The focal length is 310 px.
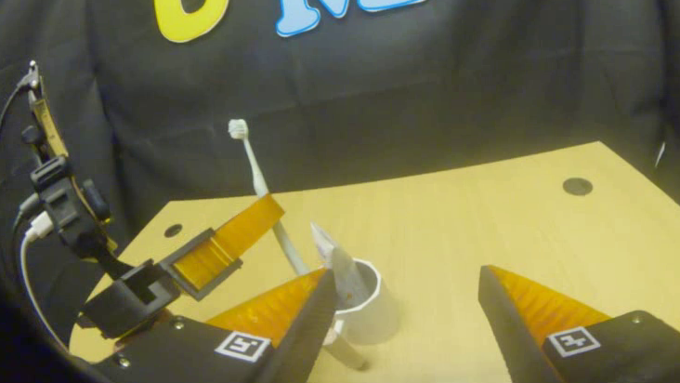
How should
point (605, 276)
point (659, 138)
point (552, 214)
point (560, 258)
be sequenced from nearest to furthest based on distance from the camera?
point (605, 276) → point (560, 258) → point (552, 214) → point (659, 138)

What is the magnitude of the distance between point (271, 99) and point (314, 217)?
1.117 ft

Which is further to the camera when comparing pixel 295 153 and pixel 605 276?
pixel 295 153

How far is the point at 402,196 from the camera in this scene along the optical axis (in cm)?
54.8

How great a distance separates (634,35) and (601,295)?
2.143ft

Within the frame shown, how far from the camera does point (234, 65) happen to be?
0.662 metres

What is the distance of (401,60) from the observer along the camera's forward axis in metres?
0.550

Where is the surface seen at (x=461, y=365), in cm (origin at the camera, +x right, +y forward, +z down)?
(10.8, 24.6, 21.5)

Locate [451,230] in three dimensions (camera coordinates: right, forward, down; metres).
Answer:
(0.166, 0.431, 0.071)

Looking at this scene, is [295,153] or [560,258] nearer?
[560,258]

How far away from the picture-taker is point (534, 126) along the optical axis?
0.548 metres

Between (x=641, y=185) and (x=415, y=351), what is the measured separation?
18.73 inches

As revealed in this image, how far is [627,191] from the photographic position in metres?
0.327

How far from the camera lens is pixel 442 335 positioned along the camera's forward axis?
0.947 feet

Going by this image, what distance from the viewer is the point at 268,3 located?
0.556 meters

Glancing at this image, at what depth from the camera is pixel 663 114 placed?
1.297ft

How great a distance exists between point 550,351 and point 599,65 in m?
0.706

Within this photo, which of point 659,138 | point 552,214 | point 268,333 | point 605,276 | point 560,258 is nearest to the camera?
point 268,333

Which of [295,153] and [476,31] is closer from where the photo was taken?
[476,31]

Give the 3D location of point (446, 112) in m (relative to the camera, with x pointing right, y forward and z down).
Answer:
(0.224, 0.587, -0.188)

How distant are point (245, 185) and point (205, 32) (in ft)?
1.624

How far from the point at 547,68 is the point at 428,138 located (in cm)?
32.4

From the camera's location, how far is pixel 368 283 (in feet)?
1.028
